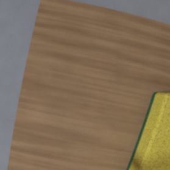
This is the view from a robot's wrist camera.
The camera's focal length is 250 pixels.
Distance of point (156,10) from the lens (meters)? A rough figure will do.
0.21 meters.
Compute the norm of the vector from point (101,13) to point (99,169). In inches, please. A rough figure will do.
5 inches.
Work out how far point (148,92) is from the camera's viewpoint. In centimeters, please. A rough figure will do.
21 centimeters.
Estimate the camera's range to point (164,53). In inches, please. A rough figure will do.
8 inches.
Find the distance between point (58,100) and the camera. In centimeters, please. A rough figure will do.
20 centimeters.
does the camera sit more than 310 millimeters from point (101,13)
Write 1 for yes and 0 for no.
0
